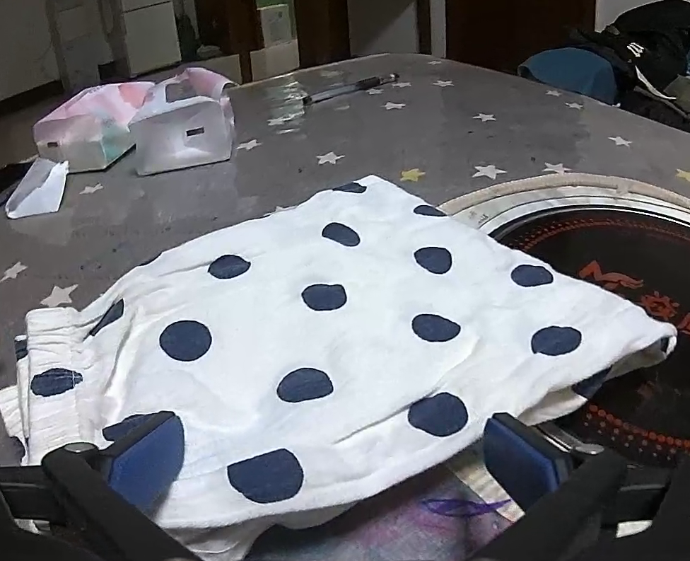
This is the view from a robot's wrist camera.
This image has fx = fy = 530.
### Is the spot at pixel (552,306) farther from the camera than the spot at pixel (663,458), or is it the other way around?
The spot at pixel (552,306).

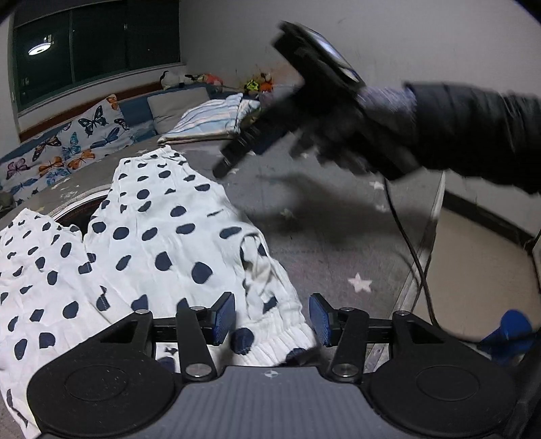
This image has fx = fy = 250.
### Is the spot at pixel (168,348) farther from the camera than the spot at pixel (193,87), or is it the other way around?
The spot at pixel (193,87).

